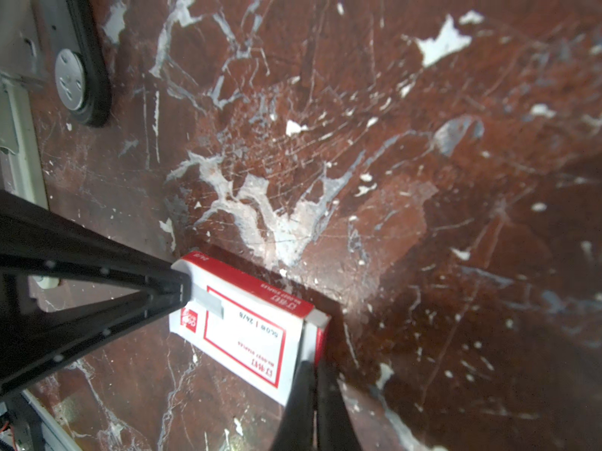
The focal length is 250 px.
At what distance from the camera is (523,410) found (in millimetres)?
70

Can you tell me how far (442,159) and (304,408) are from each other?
0.08m

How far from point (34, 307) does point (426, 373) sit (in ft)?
0.52

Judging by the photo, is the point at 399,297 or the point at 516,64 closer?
the point at 516,64

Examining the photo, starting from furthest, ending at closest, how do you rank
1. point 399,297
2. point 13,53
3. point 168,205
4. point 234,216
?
point 13,53 → point 168,205 → point 234,216 → point 399,297

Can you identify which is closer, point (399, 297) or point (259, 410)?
point (399, 297)

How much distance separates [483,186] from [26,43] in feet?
0.90

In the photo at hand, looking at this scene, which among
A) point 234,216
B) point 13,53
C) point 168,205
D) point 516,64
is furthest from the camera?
point 13,53

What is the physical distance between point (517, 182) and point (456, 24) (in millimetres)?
42

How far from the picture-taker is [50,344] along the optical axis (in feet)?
0.33

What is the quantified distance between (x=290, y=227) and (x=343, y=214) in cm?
2.3

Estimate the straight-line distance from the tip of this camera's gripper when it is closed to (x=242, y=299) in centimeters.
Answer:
3.7

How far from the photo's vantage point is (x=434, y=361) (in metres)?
0.08

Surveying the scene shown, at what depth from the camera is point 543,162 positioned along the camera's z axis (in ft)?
0.20

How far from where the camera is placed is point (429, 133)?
72 mm

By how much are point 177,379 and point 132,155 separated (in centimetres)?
12.6

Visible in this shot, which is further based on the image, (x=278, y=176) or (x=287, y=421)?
(x=278, y=176)

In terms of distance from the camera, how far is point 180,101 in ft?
0.39

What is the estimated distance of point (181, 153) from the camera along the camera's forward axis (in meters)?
0.12

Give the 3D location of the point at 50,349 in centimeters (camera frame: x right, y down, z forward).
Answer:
(-9.1, 4.2, 9.6)

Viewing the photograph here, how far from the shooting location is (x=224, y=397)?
5.40 inches

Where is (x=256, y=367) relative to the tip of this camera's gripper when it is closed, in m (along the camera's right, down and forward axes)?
(-0.021, 0.004, 0.011)

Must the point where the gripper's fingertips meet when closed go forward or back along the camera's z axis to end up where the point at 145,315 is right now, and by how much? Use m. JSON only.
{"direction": "forward", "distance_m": 0.021}

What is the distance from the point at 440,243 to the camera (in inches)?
2.95

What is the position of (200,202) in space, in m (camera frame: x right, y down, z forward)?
(-0.048, -0.010, 0.124)

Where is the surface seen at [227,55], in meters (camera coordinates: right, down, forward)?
(-0.029, -0.063, 0.103)

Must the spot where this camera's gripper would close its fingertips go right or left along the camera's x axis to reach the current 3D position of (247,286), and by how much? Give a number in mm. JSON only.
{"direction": "left", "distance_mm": 25}
